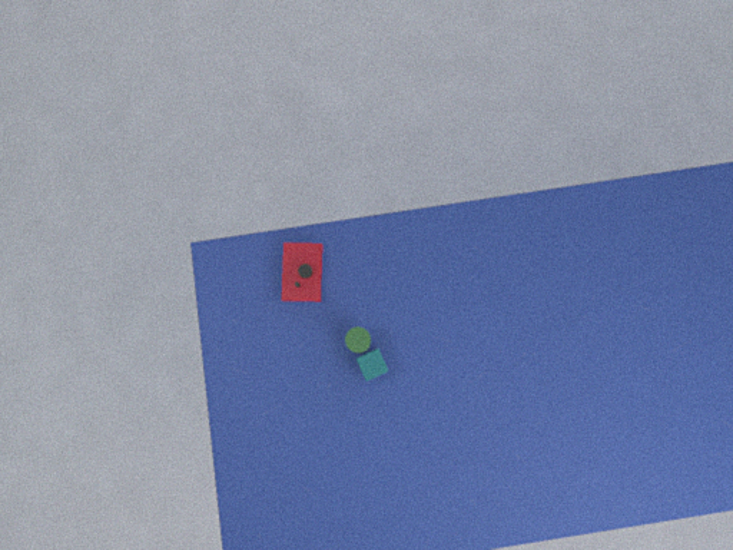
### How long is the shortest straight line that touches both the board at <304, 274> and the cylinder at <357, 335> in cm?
approx. 7 cm

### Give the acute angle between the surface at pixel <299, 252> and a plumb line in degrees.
approx. 90 deg

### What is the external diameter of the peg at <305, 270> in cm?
approx. 2 cm

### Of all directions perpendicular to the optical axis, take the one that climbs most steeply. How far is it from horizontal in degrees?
approx. 9 deg

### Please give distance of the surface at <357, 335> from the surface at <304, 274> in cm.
approx. 13 cm

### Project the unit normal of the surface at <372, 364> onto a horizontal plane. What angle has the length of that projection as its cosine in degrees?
approx. 90 deg

